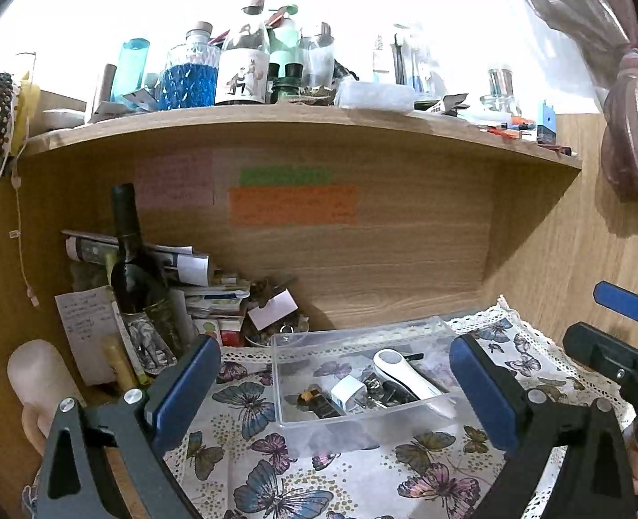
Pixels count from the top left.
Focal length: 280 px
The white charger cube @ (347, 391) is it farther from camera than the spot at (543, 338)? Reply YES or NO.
NO
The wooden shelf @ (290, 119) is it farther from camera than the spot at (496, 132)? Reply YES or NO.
NO
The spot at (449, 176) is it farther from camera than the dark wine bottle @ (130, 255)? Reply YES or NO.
YES
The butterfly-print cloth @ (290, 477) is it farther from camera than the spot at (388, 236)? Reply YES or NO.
NO
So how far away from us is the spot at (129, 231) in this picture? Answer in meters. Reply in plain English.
The depth of the spot at (129, 231) is 0.244m.
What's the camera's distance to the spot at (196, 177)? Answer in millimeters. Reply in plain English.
Seen from the camera, the spot at (196, 177) lies at a depth of 397mm.
